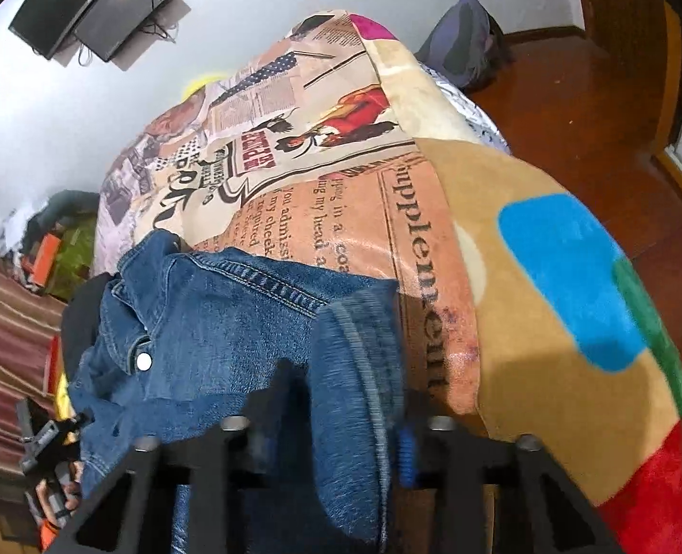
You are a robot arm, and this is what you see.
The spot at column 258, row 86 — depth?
about 44.0 centimetres

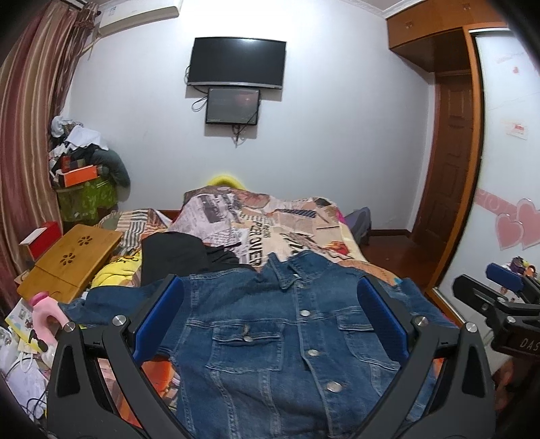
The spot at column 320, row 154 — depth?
about 158.9 centimetres

